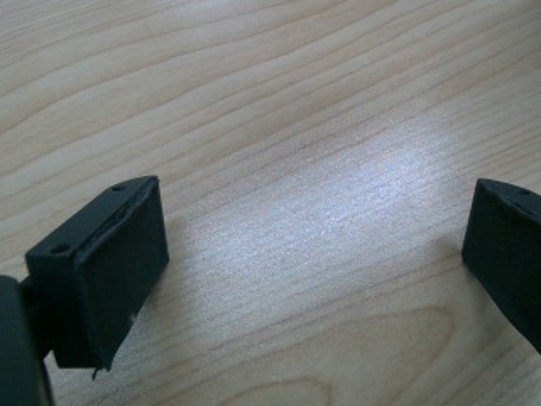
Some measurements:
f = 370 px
Which of the spot at pixel (403, 98) and the spot at pixel (110, 361) is at the greater distance from the camera?
Answer:
spot at pixel (403, 98)
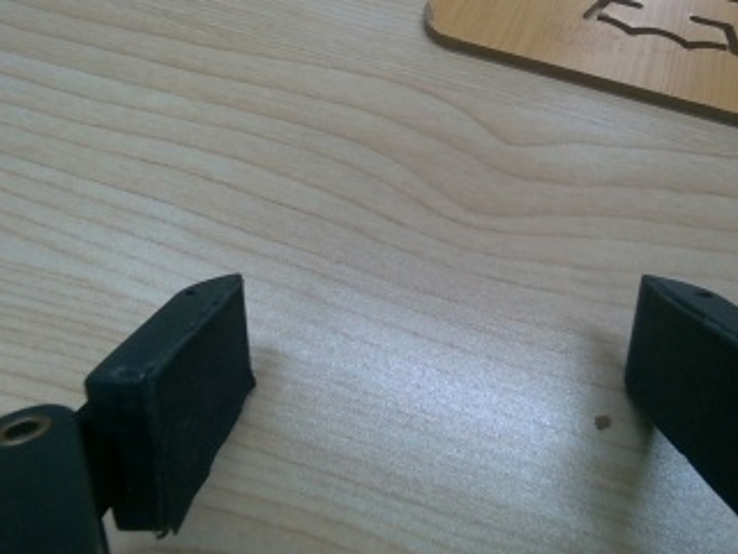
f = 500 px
Which of the spot at pixel (607, 333) and the spot at pixel (586, 178) is at the greater distance from the camera?
Answer:
spot at pixel (586, 178)
